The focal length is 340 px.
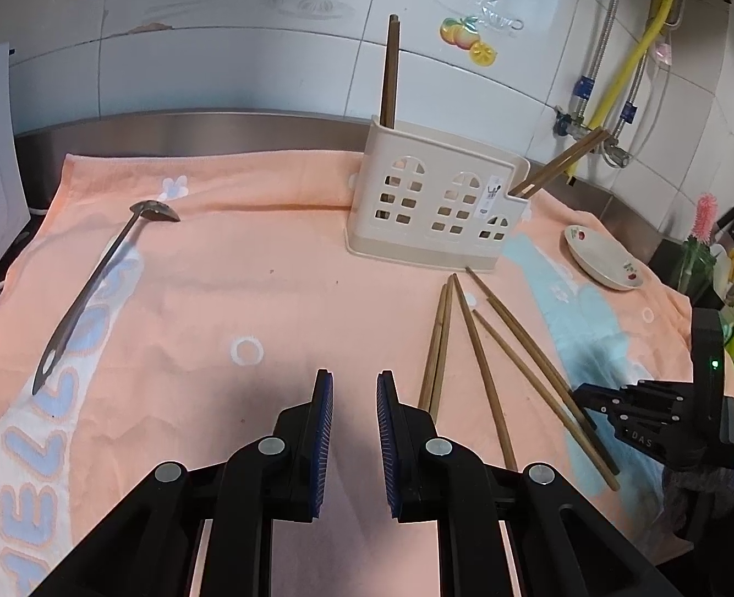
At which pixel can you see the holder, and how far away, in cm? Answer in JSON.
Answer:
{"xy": [434, 205], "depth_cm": 33.1}

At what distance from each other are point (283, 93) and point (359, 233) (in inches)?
8.13

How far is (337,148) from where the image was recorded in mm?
401

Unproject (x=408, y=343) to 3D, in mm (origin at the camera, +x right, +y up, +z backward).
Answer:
(36, -38, -288)

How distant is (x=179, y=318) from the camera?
0.239m

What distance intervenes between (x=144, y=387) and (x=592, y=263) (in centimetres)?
66.4

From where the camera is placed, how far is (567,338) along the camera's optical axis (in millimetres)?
351

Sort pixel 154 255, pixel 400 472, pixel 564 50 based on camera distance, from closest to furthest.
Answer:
pixel 400 472 → pixel 154 255 → pixel 564 50

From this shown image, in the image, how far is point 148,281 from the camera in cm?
25.3

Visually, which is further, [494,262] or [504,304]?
[494,262]

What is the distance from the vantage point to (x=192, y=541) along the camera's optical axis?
0.179ft

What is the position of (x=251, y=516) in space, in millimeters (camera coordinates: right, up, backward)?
(-22, -43, -54)

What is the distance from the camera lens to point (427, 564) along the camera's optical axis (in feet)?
0.507

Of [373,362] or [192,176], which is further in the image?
[192,176]

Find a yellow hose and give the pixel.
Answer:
(625,65)

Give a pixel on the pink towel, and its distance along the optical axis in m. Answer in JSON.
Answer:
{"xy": [219, 291], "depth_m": 0.274}

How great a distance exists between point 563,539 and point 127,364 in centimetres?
25.8

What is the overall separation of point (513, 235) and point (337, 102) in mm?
346

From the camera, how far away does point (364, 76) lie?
1.201ft

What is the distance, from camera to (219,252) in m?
0.312

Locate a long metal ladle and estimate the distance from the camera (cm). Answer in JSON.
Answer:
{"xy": [92, 280], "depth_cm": 22.3}
